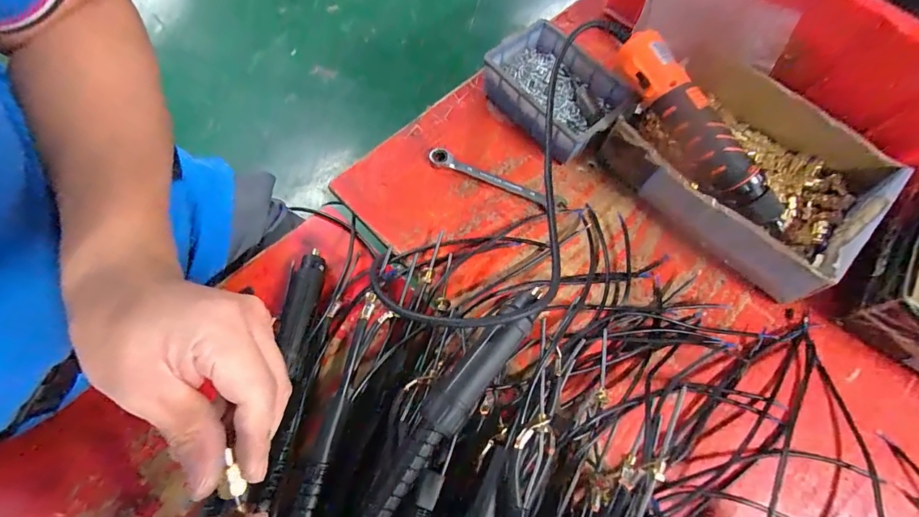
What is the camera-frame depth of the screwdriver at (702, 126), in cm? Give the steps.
Edge pixels: (627, 40), (772, 231)
Physical size across the line of sight: about 23.6 cm
Size in pixels = sqrt((772 - 627)^2 + (231 - 40)^2) = 240 px
Focal length: about 410 px
Depth = focal length * physical size / size in pixels = 410 * 23.6 / 240 = 40.3 cm
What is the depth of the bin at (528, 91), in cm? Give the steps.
Edge pixels: (501, 41), (604, 130)
Physical size across the line of sight: about 15.2 cm
Size in pixels = sqrt((604 - 501)^2 + (130 - 41)^2) = 136 px
Depth = focal length * physical size / size in pixels = 410 * 15.2 / 136 = 45.8 cm
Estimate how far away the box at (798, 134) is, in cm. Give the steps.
Edge pixels: (616, 122), (841, 280)
Physical size across the line of sight: about 28.7 cm
Size in pixels = sqrt((841 - 616)^2 + (280 - 122)^2) = 275 px
Depth = focal length * physical size / size in pixels = 410 * 28.7 / 275 = 42.8 cm
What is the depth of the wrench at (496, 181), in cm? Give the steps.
Edge pixels: (428, 152), (559, 207)
Physical size across the line of sight: about 15.2 cm
Size in pixels = sqrt((559 - 428)^2 + (207 - 152)^2) = 142 px
Depth = focal length * physical size / size in pixels = 410 * 15.2 / 142 = 43.9 cm
